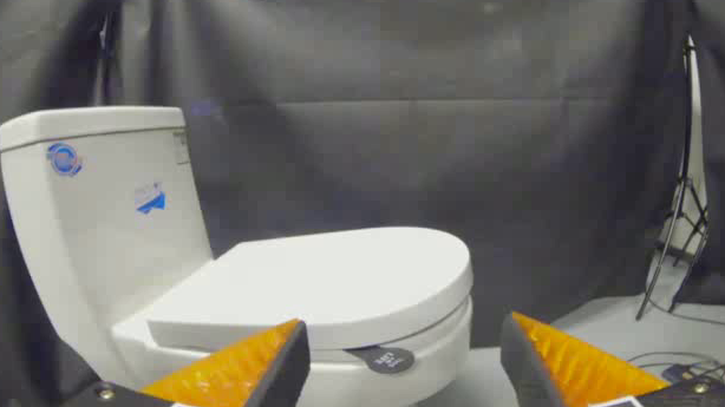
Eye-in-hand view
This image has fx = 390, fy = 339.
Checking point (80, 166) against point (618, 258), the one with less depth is point (80, 166).
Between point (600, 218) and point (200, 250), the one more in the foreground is point (200, 250).
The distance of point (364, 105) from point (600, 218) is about 65.1 cm.
